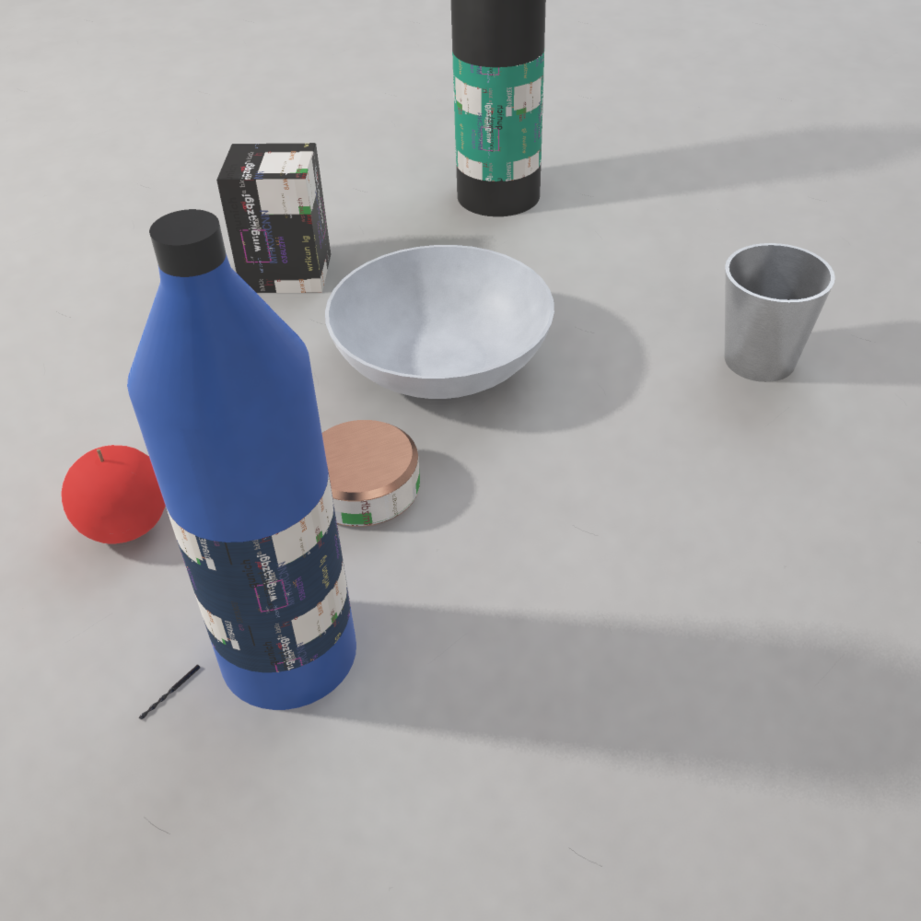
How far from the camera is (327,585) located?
1.876ft

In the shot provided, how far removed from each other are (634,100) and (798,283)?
1.628ft

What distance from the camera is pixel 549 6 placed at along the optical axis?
1458 millimetres

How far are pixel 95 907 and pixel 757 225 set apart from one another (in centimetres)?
83.3

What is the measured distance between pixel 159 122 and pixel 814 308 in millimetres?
829

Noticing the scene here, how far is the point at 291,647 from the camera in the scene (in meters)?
0.58

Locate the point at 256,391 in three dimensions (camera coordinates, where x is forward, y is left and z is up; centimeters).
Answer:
(46.2, 9.4, 3.1)

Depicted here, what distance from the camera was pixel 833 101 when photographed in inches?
47.61

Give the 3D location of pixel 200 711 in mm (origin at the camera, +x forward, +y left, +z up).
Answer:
(621, 160, -155)

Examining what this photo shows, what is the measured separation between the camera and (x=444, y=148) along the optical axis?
3.771 feet

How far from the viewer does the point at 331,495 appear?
0.56 m

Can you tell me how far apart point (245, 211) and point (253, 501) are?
468 mm

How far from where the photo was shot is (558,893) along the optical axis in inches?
21.03

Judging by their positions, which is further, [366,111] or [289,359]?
[366,111]

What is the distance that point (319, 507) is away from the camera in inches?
21.02

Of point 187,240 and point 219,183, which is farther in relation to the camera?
point 219,183

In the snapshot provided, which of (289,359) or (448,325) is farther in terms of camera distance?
(448,325)

